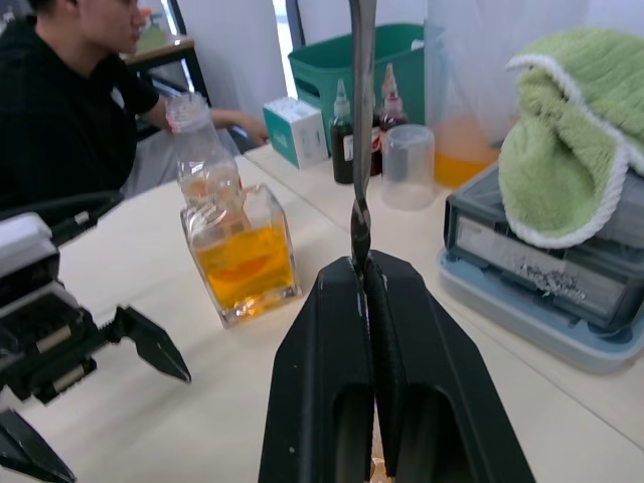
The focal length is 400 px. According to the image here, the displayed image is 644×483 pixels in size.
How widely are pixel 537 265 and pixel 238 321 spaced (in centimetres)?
27.7

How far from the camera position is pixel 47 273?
0.23 metres

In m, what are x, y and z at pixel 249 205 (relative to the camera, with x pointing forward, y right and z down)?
(0.356, -0.065, -0.029)

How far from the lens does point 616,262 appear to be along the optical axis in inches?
10.95

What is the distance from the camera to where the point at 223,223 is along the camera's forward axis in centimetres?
34.9

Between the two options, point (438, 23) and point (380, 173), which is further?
point (380, 173)

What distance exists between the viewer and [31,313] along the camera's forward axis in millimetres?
228

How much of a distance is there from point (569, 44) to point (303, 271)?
0.32 meters

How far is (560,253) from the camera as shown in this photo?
11.72 inches

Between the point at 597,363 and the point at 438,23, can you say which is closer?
the point at 597,363

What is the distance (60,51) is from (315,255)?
79.3cm

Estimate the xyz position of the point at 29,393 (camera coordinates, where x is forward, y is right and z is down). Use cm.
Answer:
(23.5, -17.5, 9.3)

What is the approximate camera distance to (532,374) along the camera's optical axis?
0.32 meters

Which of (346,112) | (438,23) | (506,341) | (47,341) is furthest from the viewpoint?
(346,112)

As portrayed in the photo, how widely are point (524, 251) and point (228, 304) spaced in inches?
10.55

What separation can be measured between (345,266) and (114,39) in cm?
101.5

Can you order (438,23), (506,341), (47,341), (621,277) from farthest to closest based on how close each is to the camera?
(438,23) → (506,341) → (621,277) → (47,341)

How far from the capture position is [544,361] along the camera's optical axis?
0.33m

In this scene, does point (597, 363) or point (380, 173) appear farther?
point (380, 173)

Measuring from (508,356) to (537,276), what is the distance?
0.240 feet

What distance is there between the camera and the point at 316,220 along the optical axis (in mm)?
521

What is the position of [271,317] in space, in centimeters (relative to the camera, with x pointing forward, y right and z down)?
(40.4, -5.1, 8.1)

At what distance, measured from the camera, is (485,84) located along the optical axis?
0.43 m
